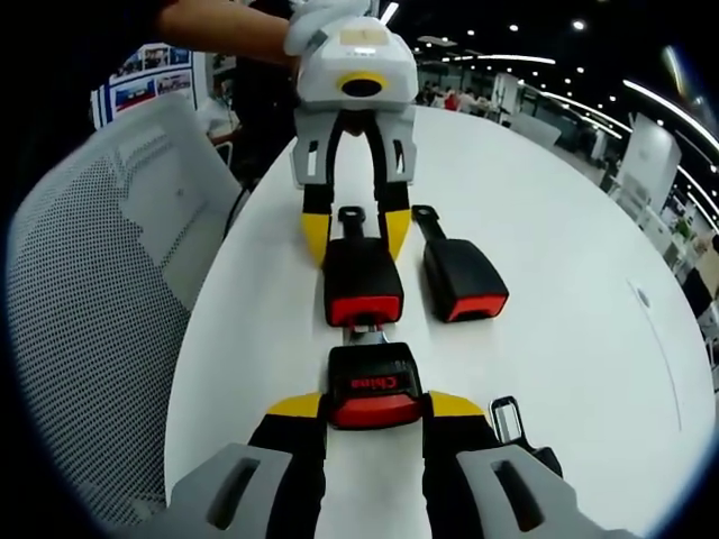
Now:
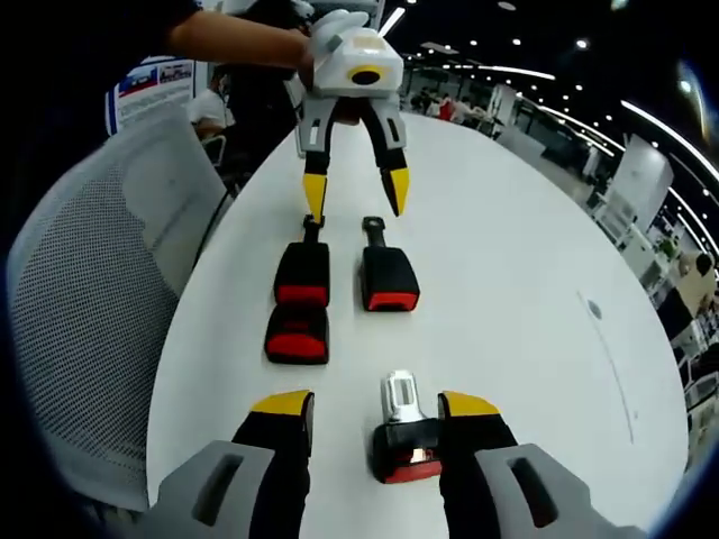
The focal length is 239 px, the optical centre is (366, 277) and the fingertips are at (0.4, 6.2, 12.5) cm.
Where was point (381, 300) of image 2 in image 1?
[464, 307]
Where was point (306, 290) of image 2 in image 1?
[371, 303]
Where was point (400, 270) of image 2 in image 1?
[479, 267]
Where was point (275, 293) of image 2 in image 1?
[327, 310]
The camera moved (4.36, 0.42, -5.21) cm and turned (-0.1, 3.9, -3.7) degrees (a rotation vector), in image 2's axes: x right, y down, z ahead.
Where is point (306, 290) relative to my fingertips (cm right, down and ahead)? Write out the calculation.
Match in image 1: (371, 303)
Lens distortion: small
Without the rotation = (371, 303) rotated by (0.1, -3.9, 3.7) degrees = (353, 302)
Shift in x = 353 - 306 = 47 px
Pixels from centre = 353 - 366 = -13 px
Depth = (focal length × move right - pixels from centre × move ahead) / shift = (239 × 4.36 - (-13) × (-5.21)) / 47 = (1042.04 - 67.73) / 47 = 974.31 / 47 = 20.7 cm
Right of the camera ≈ -5.4 cm
Down from the camera ≈ 1.1 cm
Offset = (right, down, depth) - fingertips = (-5.4, 1.1, 20.7) - (0.4, 6.2, 12.5) = (-5.8, -5.1, 8.2) cm
Would closing now pinch that exact spot? no
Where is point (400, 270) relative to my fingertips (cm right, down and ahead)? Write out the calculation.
Match in image 1: (479, 267)
Lens distortion: too large to triangulate
Depth by eye ≈ 22.8 cm
Right of the camera = (x - centre x) × depth / focal length = (400 - 366) × 22.8 / 239 = 3.2 cm
Down from the camera = (y - centre y) × depth / focal length = (270 - 277) × 22.8 / 239 = -0.7 cm
Offset = (right, down, depth) - fingertips = (3.2, -0.7, 22.8) - (0.4, 6.2, 12.5) = (2.8, -6.9, 10.3) cm
Would closing now pinch that exact spot? no
